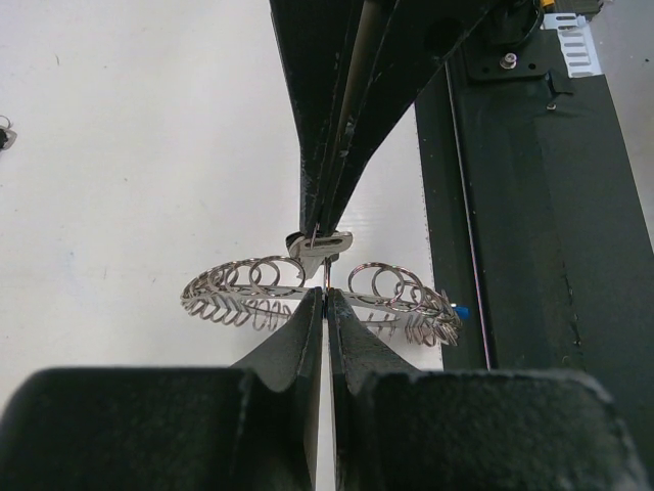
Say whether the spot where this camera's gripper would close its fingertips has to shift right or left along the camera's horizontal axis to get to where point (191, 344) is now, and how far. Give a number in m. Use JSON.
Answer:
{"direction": "left", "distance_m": 0.104}

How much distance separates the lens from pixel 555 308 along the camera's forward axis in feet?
0.971

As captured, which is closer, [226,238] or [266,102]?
[226,238]

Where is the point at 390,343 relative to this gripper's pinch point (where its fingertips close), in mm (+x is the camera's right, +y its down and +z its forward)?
(48, 51, 151)

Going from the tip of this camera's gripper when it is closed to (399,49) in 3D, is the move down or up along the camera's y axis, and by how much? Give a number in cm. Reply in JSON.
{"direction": "up", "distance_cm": 6.1}

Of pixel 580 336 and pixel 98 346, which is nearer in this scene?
pixel 580 336

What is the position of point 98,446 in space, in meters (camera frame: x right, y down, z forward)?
(-0.018, 0.015, 0.030)

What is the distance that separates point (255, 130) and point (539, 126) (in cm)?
24.4

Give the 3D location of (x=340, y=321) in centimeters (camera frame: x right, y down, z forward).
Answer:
(0.3, 1.9, 11.0)

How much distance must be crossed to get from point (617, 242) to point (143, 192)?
1.275 feet

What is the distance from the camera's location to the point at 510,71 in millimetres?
350

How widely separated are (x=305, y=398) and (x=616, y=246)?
32.6 cm

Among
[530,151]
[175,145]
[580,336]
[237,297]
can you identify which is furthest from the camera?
[175,145]

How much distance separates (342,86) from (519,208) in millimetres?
269

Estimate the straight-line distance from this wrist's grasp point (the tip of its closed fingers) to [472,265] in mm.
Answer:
202

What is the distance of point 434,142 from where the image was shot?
34.8cm

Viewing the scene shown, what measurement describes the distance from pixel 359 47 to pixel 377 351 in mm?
68

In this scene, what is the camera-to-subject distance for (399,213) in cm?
32.7

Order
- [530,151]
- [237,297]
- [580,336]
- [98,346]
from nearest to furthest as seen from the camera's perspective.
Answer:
1. [237,297]
2. [580,336]
3. [98,346]
4. [530,151]

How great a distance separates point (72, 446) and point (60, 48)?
1.625 ft

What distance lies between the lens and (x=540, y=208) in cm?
31.8

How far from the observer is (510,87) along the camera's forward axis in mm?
350

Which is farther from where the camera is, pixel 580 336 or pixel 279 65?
pixel 279 65

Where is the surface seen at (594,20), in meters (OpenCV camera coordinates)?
(0.245, -0.213, 0.366)

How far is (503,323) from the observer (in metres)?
0.297

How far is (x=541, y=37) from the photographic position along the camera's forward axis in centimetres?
35.9

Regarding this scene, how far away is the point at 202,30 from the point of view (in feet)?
1.288
